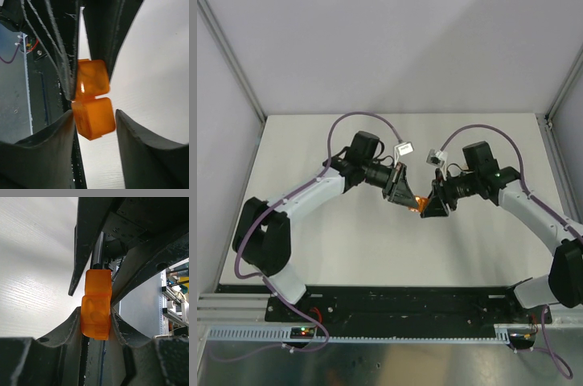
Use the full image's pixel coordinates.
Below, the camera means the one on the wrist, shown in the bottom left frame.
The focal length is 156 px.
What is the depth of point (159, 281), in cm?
85.1
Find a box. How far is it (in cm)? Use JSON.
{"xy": [96, 306], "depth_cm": 12.7}
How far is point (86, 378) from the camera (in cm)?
37.3
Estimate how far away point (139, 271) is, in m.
0.131
